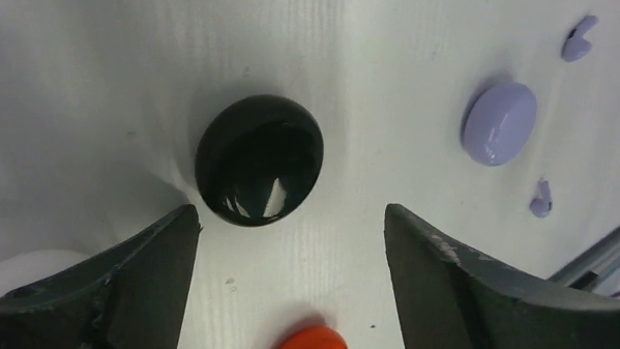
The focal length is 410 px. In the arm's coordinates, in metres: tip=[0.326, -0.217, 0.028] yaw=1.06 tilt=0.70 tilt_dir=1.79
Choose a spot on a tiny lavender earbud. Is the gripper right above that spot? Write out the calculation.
Tiny lavender earbud: pixel (577, 47)
Going straight down, the gripper lands at: (285, 209)
Gap right in the image ≈ 0.222 m
Gap up in the image ≈ 0.037 m
Image right, in the arm's axes = (cos(yaw), sin(yaw)) = (cos(1.06), sin(1.06)) = (0.489, 0.872)
Image up, in the arm's axes = (-sin(yaw), cos(yaw)) = (-0.872, 0.489)
Move = gap right · image right + gap up · image up = 0.222 · (0.489, 0.872) + 0.037 · (-0.872, 0.489) = (0.076, 0.212) m
Goal = tip + move = (0.326, -0.217) + (0.076, 0.212) = (0.402, -0.005) m
Distance to move = √(0.076² + 0.212²) = 0.225 m
Lined up (within 0.02 m)? 0.225 ≥ 0.02, so no
